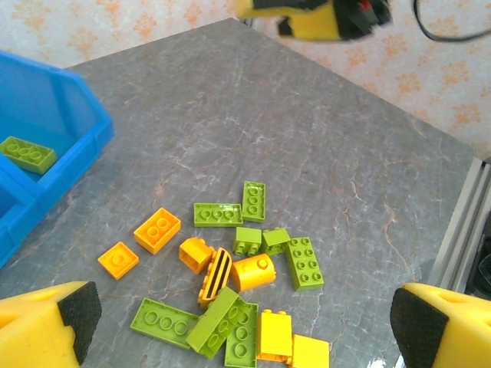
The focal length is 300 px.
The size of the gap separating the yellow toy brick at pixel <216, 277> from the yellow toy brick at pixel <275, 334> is 48 mm.
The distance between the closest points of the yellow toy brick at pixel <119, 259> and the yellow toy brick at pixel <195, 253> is 45 mm.
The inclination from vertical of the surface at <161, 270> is 90°.
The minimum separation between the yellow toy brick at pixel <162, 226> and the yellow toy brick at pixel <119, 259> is 11 mm.
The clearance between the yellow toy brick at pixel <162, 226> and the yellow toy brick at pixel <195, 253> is 18 mm.
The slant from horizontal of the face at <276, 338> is 1°.
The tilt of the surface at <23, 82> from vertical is 1°.
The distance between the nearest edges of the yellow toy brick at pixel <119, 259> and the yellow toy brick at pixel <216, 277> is 78 mm.
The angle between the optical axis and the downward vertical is 41°.
